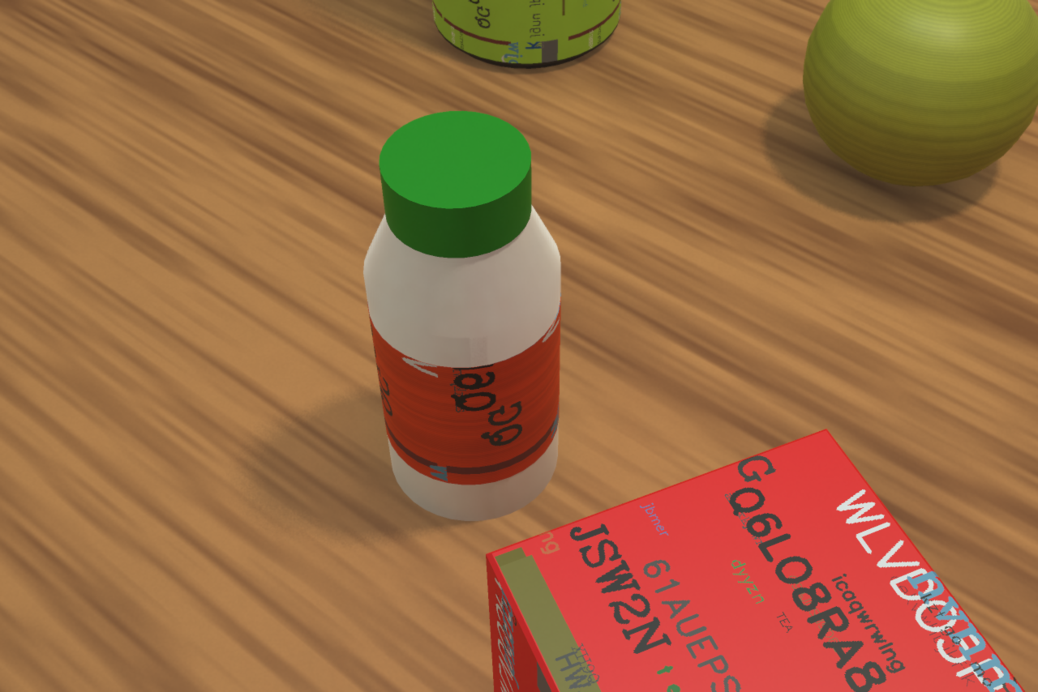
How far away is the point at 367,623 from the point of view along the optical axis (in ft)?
0.935

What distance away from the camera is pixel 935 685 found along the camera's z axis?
0.189 meters

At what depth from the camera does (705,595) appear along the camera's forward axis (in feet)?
0.657

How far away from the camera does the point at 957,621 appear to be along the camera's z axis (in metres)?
0.197

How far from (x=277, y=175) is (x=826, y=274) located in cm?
17.0

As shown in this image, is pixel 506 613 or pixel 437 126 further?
pixel 437 126

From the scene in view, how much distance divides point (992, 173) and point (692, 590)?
0.239 meters

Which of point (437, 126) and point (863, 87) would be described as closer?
point (437, 126)

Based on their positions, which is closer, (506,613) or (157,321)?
(506,613)

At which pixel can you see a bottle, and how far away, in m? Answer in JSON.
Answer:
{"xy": [465, 318], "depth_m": 0.253}

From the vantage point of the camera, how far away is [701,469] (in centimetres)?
31.3

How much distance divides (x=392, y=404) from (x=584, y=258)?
4.00 inches

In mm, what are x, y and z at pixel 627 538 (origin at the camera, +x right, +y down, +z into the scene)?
(18, 32, 208)

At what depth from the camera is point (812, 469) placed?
0.217 metres

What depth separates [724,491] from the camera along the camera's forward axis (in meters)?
0.214

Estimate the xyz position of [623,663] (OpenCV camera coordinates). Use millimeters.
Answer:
(16, 49, 193)

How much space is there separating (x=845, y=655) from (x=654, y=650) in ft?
0.096

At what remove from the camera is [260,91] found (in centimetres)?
42.0
